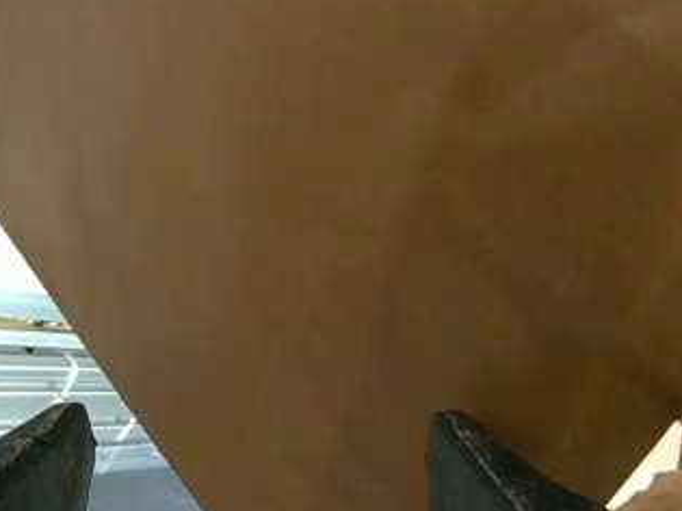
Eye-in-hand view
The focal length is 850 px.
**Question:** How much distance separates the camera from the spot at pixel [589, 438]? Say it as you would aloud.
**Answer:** twelve centimetres

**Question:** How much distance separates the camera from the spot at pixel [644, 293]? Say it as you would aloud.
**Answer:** eleven centimetres

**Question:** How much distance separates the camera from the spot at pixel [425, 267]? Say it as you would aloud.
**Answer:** thirteen centimetres

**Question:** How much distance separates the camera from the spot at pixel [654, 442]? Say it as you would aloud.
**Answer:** eleven centimetres

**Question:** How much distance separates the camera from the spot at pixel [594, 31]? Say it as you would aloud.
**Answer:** ten centimetres

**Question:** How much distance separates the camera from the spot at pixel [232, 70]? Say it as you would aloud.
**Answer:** sixteen centimetres

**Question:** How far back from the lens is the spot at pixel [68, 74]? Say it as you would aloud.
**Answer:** twenty-two centimetres

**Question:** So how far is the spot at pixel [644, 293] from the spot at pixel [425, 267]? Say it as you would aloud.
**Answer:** four centimetres

